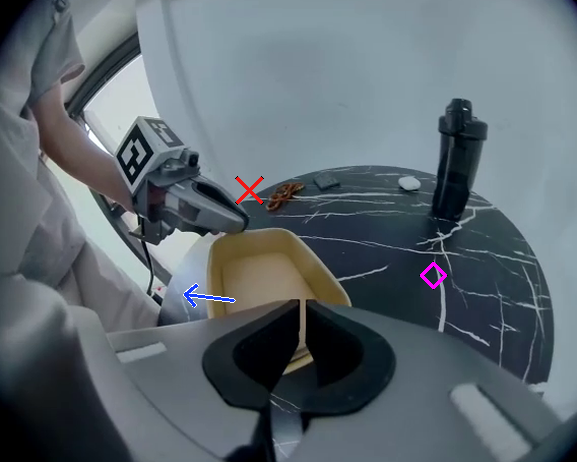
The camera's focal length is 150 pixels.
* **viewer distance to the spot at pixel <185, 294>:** 0.267 m.
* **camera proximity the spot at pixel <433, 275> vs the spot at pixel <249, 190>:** The spot at pixel <433, 275>.
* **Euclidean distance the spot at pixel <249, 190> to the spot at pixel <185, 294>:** 0.466 m.
